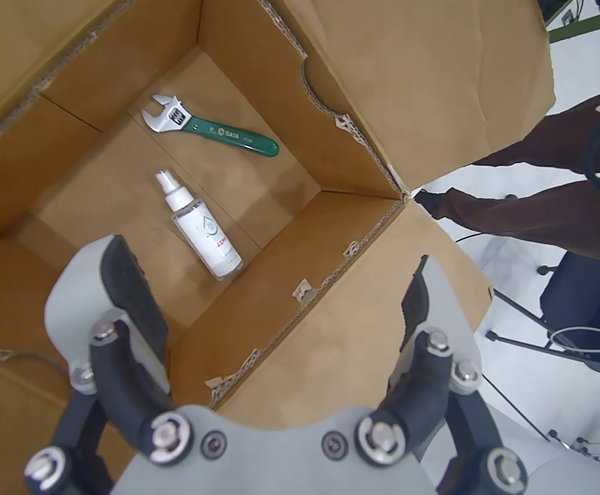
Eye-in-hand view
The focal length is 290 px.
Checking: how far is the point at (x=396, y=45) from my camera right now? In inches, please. about 7in
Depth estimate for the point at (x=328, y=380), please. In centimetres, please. about 23cm
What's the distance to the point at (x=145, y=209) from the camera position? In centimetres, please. about 31cm
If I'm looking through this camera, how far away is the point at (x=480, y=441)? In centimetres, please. about 7cm
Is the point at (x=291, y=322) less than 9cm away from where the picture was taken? no
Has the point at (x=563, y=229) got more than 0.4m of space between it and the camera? yes
